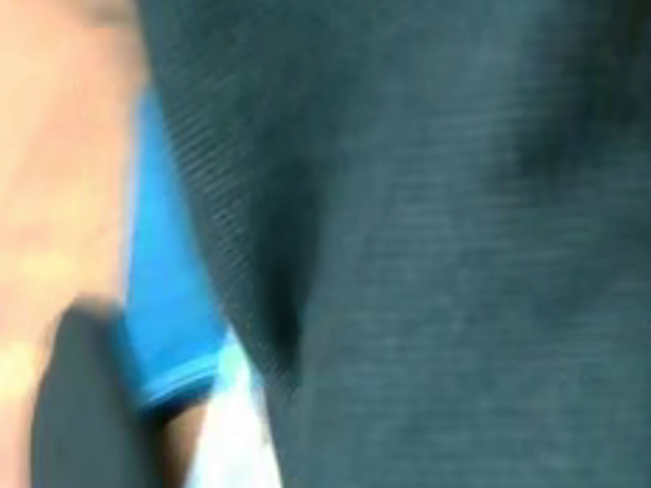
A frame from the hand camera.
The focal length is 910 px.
is the camera less than 100 cm away from the spot at pixel (105, 447) yes
Pick the farther one: the spot at pixel (85, 265) or the spot at pixel (138, 478). the spot at pixel (85, 265)
What distance is there between the spot at pixel (138, 478) and the spot at pixel (40, 138)? Answer in cm. No need to be exact. roughly 46 cm
camera to the spot at pixel (40, 138) distance pls
Answer in cm. No need to be exact. roughly 100 cm
What's the z-distance of the spot at pixel (94, 273) from the camera? Answer in cm. No need to be exact. roughly 88 cm
depth of the spot at pixel (18, 49)
Answer in cm. No need to be exact. roughly 99 cm
Please estimate how far the spot at pixel (105, 447) lies from the spot at pixel (18, 49). Answer in cm. No need to be exact. roughly 49 cm
